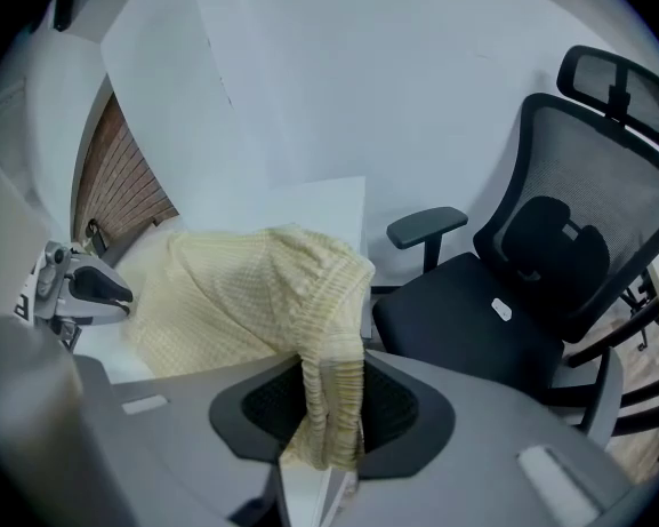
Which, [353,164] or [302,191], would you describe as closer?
[302,191]

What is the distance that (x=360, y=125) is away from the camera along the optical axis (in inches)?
14.16

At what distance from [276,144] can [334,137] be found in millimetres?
145

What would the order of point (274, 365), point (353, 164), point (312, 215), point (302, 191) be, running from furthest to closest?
point (353, 164) → point (302, 191) → point (312, 215) → point (274, 365)

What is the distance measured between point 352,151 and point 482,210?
1.489 ft

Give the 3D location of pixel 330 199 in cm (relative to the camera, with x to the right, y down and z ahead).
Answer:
(0.2, -10.9, 28.2)

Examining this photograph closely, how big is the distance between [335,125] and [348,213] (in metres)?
0.30

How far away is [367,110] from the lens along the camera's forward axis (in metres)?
0.34

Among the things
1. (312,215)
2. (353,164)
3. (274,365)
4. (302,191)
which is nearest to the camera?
(274,365)

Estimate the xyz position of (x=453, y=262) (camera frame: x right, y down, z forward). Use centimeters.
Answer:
(38.3, -0.5, 45.9)

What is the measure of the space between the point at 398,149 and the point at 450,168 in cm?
16.4

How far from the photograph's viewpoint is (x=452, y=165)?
14.97 inches

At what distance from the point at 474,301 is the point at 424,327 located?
0.17 meters

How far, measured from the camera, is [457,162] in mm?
373

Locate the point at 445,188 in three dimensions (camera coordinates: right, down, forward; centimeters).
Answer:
(34.0, -22.4, 42.3)

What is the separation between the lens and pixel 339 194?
0.942 ft

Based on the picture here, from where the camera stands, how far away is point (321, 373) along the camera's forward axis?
9.0 cm

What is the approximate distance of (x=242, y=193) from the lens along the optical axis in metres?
0.40

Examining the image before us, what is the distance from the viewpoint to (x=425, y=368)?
0.07 meters

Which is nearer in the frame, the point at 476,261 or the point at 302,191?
the point at 302,191

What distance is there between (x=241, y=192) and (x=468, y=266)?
26.70 inches

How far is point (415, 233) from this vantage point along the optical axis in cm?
32.7

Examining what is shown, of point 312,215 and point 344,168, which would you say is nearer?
point 312,215
